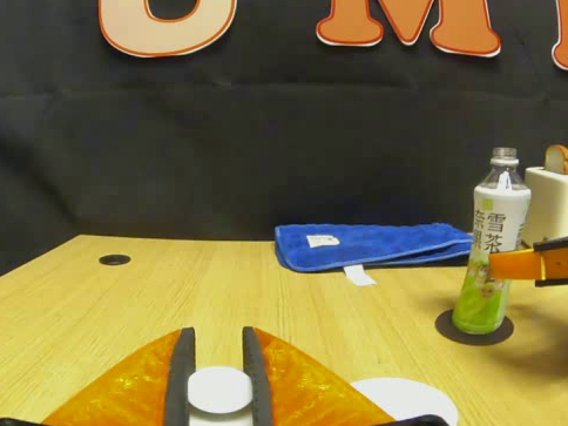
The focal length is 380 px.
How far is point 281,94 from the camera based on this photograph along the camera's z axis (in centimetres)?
64.1

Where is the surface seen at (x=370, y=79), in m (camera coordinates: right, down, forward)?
(0.165, -0.267, 0.630)

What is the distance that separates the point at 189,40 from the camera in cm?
60.0

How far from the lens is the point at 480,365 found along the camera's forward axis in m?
0.307

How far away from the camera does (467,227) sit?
70.8 centimetres

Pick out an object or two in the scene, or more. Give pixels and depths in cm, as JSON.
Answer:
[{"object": "coaster", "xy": [447, 326], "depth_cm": 39.3}, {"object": "wooden table", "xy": [25, 331], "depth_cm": 32.5}, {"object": "bottle", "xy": [494, 239], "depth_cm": 34.1}, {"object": "white teacup lid", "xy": [220, 387], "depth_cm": 10.6}]

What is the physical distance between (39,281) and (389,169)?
634mm

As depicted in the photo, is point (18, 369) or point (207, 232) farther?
point (207, 232)

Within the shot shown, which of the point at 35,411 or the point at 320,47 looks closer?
the point at 35,411

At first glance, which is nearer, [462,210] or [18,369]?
[18,369]

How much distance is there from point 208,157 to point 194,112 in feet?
0.330

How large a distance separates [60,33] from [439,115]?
766 millimetres

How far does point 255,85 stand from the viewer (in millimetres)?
633

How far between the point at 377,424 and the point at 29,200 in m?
0.790

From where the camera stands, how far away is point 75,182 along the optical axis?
2.207 feet

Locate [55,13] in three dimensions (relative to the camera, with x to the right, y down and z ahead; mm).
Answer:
(-446, -453, 549)

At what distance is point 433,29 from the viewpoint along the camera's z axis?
1.927ft

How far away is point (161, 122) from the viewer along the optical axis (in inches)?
25.48
